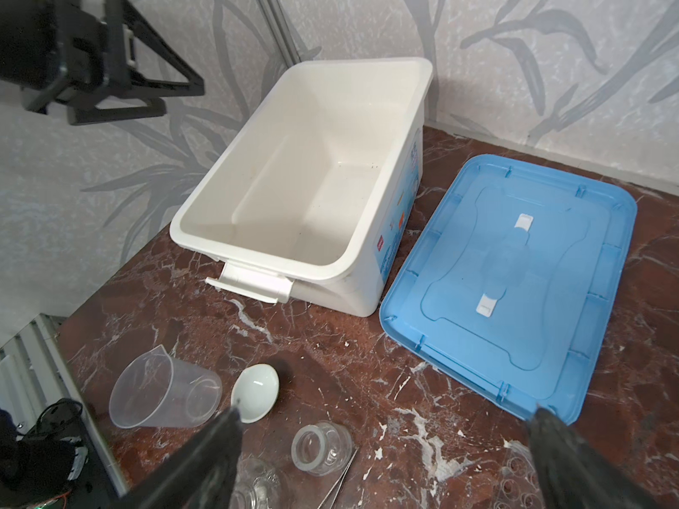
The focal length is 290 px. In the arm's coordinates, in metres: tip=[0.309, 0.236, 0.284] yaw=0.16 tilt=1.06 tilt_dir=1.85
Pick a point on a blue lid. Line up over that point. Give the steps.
Blue lid: at (498, 304)
Where the gripper would land: (431, 446)
Gap right in the picture ≈ 0.102 m
Gap up in the picture ≈ 0.146 m
Picture right, in the arm's axes = (cos(yaw), sin(yaw)) = (cos(0.16), sin(0.16)) = (0.987, 0.159)
Picture up, in the arm's axes = (-sin(yaw), cos(yaw)) = (-0.159, 0.987)
Move = gap right * picture right + gap up * picture up = 0.102 * (0.987, 0.159) + 0.146 * (-0.159, 0.987) = (0.077, 0.160) m
Goal = tip + move = (0.309, 0.236) + (0.077, 0.160) = (0.386, 0.396) m
Length of the move = sqrt(0.077^2 + 0.160^2) = 0.178 m
Lined up already (within 0.02 m)? 0.178 >= 0.02, so no
